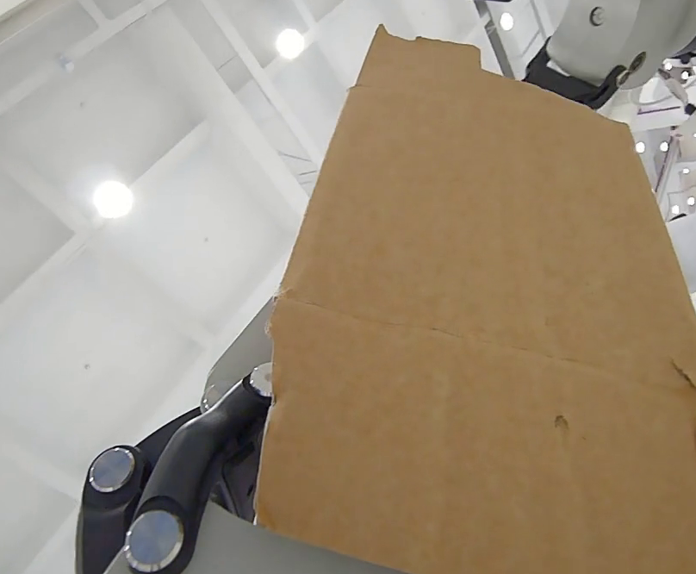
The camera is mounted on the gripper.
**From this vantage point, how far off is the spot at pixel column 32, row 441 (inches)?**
approximately 126 inches

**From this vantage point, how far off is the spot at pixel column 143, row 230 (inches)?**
approximately 133 inches

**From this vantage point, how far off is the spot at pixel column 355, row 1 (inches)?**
approximately 160 inches

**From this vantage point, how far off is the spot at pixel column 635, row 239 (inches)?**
approximately 4 inches

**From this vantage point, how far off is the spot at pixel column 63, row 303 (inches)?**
approximately 125 inches

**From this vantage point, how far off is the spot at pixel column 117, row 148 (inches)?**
approximately 127 inches

